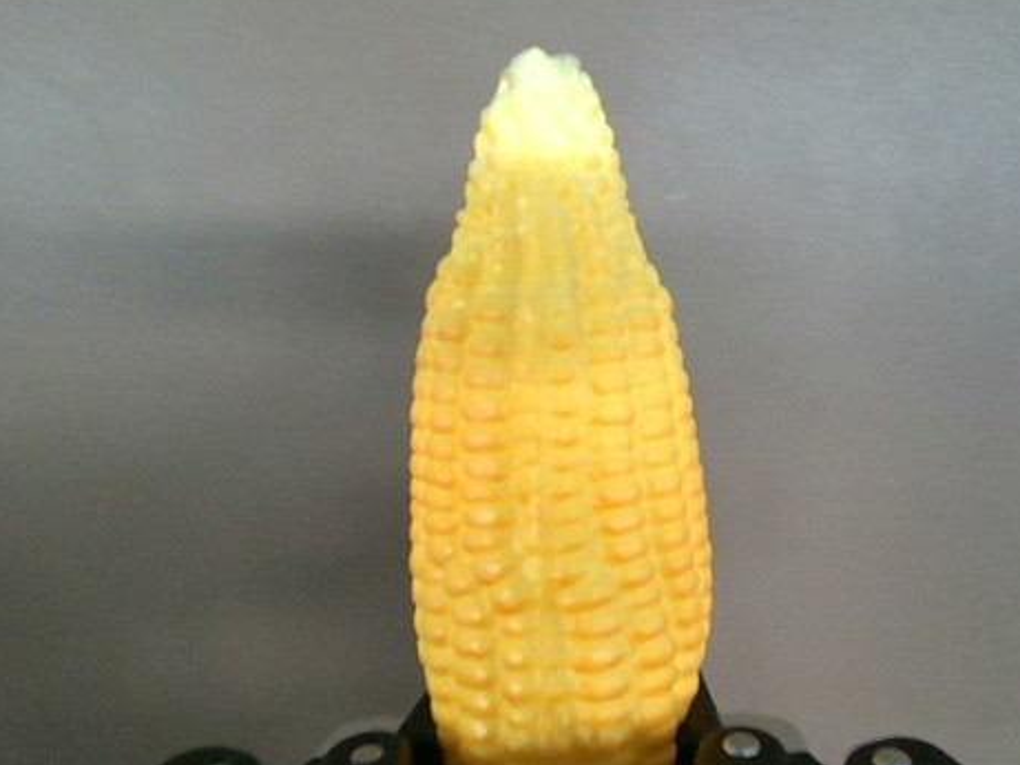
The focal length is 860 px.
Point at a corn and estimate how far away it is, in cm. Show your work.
Position in the image: (563, 556)
Edge pixels: (412, 468), (700, 468)
Apparent size = 700 - 412 = 288 px
True size ≈ 4.1 cm
Distance = focal length × true size / apparent size = 860 × 4.1 / 288 = 12.2 cm
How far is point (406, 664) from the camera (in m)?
0.311
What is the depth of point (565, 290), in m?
0.117
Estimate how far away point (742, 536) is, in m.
0.298
